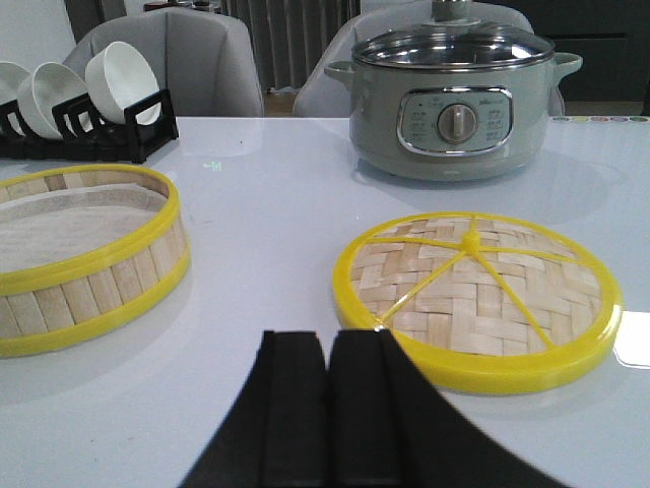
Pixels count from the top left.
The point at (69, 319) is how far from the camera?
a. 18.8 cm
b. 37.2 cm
b. 37.2 cm
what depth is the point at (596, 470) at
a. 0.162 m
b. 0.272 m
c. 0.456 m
b. 0.272 m
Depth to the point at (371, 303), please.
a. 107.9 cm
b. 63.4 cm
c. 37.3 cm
c. 37.3 cm
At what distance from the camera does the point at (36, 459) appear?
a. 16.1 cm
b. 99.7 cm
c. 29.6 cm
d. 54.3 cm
c. 29.6 cm
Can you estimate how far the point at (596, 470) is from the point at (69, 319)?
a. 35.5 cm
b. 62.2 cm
a. 35.5 cm
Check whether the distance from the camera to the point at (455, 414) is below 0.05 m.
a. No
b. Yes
a. No
